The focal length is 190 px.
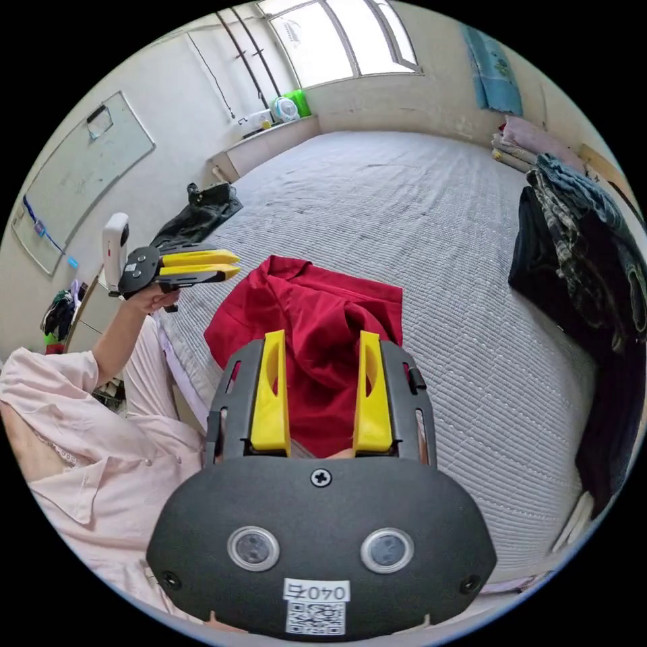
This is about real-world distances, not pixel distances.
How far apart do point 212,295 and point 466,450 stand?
0.609 m

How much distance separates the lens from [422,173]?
1.734ft

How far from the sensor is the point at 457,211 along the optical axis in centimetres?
38.8

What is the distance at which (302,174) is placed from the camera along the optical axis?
742mm

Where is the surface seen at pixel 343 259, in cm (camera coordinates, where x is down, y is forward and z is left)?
(-15.0, 38.8, -3.9)

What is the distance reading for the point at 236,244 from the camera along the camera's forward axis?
53.6cm

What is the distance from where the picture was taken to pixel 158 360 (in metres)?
0.440

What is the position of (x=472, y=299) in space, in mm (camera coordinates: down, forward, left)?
(-55, 278, -266)

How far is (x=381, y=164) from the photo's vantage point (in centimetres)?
62.6

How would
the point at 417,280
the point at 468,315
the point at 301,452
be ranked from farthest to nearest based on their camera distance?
the point at 417,280 > the point at 468,315 > the point at 301,452

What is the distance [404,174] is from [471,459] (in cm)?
87.0

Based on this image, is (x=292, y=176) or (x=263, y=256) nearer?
(x=263, y=256)

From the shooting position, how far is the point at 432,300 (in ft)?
0.966

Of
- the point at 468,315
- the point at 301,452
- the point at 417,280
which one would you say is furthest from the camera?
the point at 417,280

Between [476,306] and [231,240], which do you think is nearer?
[476,306]

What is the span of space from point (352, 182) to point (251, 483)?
81.2 cm

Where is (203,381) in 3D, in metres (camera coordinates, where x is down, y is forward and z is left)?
(0.107, 0.339, 0.256)

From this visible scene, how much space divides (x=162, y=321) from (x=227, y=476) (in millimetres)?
669

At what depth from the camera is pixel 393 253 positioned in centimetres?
36.5

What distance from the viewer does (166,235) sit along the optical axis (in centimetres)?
67.0

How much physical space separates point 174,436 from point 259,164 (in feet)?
6.128

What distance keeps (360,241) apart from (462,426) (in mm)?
412

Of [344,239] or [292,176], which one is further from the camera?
[292,176]
